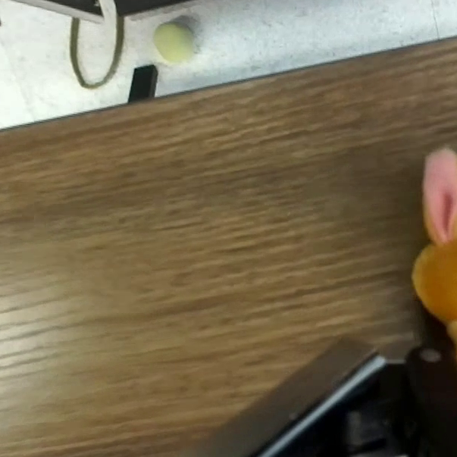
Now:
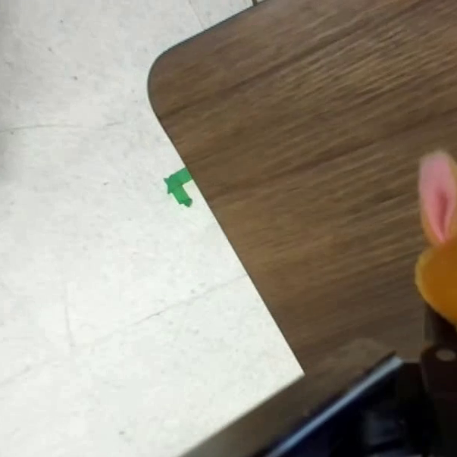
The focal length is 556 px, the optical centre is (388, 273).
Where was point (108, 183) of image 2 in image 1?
out of view
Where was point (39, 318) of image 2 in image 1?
out of view
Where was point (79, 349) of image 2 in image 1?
out of view
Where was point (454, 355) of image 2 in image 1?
on the gripper
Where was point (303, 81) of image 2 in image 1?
out of view
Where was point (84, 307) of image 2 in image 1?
out of view
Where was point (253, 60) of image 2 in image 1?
out of view
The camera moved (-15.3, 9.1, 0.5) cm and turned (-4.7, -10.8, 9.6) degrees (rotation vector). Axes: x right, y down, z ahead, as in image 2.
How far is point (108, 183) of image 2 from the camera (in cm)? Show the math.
In image 1: out of view, so can't triangulate
Depth by eye ≈ 98.5 cm
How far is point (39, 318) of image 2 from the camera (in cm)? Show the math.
In image 1: out of view, so can't triangulate
Depth by eye ≈ 112.0 cm
